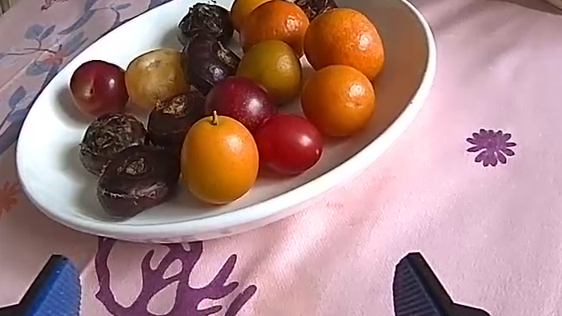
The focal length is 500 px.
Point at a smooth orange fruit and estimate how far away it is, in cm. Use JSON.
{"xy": [339, 101], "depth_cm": 23.3}
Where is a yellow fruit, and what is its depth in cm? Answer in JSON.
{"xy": [273, 65], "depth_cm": 27.1}
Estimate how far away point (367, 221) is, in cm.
21.5
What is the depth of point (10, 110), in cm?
40.8
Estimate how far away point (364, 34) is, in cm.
25.4
